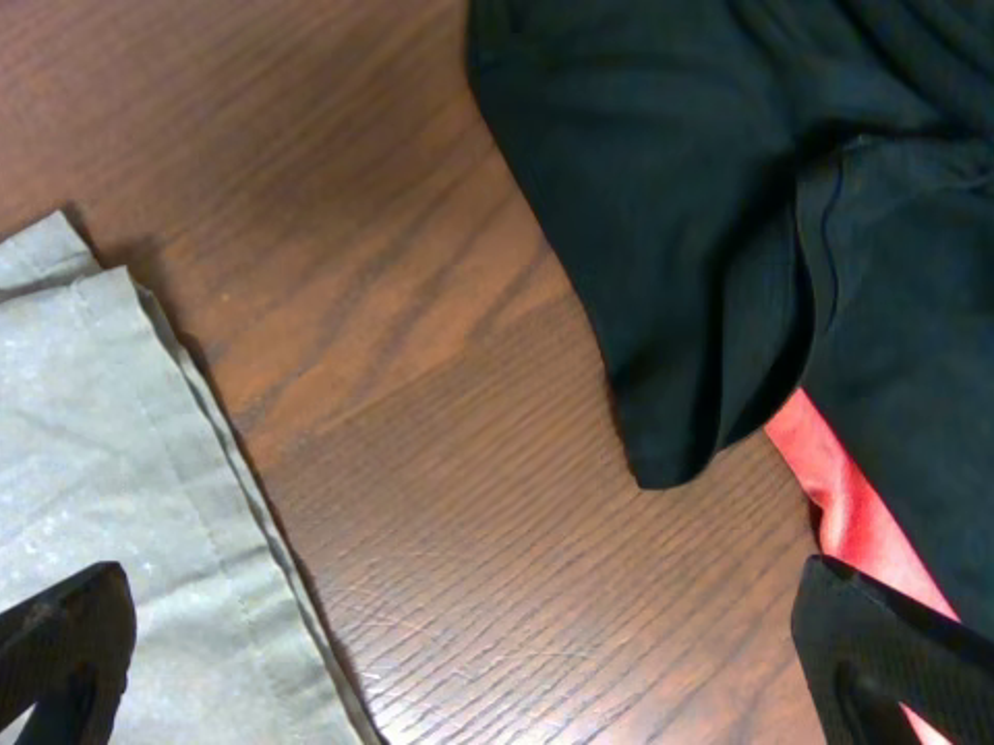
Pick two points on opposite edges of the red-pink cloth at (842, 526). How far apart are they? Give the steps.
Real span ≈ 2.7 cm
Edge pixels: (820, 541), (881, 502)
Span in the image = √((881 - 820)² + (541 - 502)²) = 72 px
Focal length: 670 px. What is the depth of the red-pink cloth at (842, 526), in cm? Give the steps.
Depth = focal length · real span / span in the image = 670 · 2.7 / 72 = 25.1 cm
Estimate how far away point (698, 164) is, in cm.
25.4
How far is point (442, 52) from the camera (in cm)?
25.8
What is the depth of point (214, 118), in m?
0.247
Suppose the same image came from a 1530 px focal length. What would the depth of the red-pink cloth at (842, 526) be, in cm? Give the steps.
Depth = focal length · real span / span in the image = 1530 · 2.7 / 72 = 57.4 cm
